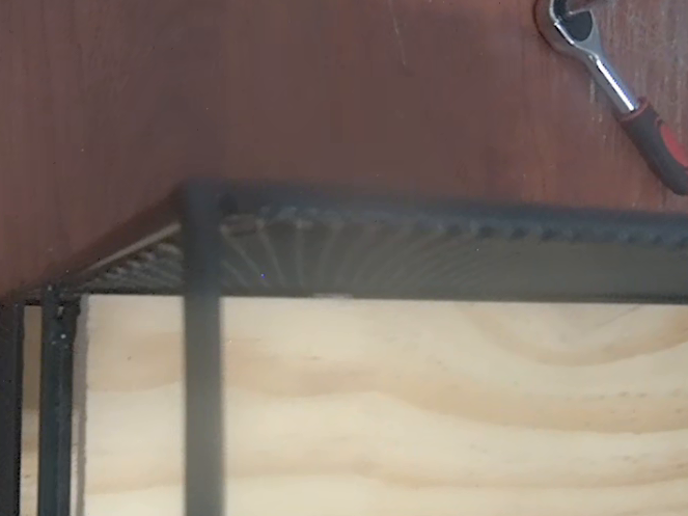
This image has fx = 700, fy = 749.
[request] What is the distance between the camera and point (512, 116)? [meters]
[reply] About 0.428 m.
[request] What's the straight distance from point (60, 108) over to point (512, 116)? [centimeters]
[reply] About 25.8 cm.
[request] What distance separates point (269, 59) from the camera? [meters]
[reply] About 0.349 m.
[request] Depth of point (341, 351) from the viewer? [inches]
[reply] About 6.8 in.
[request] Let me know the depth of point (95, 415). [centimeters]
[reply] About 15.8 cm.
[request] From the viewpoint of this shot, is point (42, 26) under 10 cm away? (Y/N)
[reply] N.
